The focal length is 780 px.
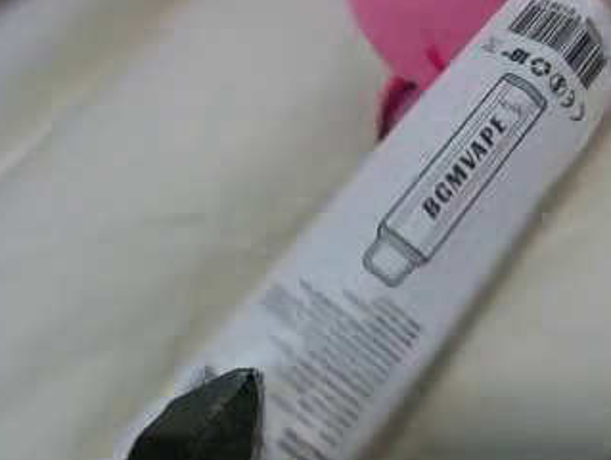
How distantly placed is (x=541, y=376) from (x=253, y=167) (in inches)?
2.73

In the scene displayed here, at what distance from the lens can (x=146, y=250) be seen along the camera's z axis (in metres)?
0.149

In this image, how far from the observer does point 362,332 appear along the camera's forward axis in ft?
0.398

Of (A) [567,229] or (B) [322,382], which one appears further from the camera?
(A) [567,229]

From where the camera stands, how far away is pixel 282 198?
15.6 centimetres

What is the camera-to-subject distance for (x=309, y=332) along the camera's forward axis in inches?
4.77

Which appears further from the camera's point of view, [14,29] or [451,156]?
[14,29]

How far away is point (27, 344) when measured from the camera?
14.2cm

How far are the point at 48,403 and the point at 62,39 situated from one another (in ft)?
0.257

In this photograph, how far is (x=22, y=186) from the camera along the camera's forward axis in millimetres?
156

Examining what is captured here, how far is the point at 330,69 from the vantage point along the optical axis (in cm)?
16.8

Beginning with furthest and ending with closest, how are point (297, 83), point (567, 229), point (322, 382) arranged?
point (297, 83) → point (567, 229) → point (322, 382)

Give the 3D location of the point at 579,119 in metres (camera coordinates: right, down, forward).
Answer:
(0.051, -0.021, 0.140)

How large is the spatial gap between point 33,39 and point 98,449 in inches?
3.46

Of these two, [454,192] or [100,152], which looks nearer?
[454,192]

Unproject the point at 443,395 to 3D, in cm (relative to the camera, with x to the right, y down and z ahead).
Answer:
(2.3, 2.8, 12.8)

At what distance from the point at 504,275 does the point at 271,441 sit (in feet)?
0.171

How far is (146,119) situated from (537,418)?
0.095 m

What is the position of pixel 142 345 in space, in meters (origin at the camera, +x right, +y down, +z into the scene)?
(-0.028, 0.021, 0.142)

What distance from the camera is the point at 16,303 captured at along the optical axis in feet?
0.475

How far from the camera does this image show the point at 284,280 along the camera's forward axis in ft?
0.414

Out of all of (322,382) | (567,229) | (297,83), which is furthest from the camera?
(297,83)
